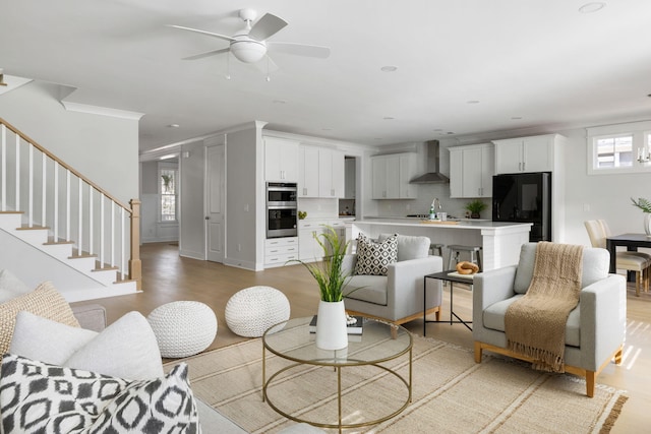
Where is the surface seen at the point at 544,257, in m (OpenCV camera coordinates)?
(1.70, 0.32, 3.18)

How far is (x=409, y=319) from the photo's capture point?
362 cm

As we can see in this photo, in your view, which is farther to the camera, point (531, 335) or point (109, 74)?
point (109, 74)

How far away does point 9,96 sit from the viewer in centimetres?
509

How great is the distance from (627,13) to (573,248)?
1743mm

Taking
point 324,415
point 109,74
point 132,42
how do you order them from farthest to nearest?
point 109,74 → point 132,42 → point 324,415

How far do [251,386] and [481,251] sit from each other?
4.02 metres

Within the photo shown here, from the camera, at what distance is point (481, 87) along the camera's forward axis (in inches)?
191

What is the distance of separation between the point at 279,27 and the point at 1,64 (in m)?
3.22

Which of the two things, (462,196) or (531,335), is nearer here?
(531,335)

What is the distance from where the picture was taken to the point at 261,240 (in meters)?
7.16

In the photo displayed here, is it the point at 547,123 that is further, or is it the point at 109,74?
the point at 547,123

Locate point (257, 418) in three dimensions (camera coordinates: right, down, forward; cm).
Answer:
(-37, 109, 222)

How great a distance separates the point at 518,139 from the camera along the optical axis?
725 centimetres

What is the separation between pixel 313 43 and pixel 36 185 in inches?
168

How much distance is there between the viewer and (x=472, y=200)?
8320 mm

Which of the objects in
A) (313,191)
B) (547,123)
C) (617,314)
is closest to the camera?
(617,314)

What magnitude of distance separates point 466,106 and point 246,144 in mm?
3670

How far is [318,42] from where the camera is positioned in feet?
11.4

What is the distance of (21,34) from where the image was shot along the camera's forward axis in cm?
336

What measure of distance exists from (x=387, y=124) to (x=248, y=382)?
212 inches

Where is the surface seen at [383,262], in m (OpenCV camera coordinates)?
(0.56, 0.44, 3.92)

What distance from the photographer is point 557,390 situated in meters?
2.53
